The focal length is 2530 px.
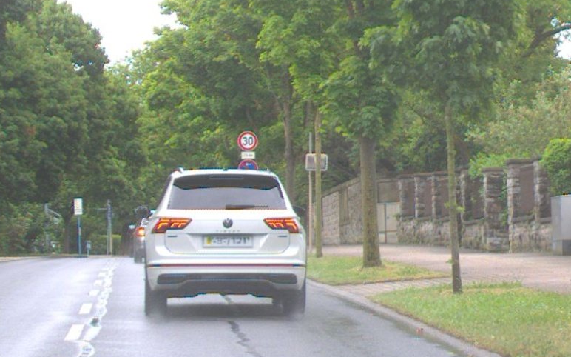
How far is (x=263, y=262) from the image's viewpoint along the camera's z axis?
27.2 metres

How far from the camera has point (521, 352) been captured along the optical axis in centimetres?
2079

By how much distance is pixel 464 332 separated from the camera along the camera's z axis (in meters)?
23.9

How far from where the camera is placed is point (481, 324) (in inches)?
957

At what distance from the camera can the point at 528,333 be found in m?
22.4

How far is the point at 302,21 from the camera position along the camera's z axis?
171 ft

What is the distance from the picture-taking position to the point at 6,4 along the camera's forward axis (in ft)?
261
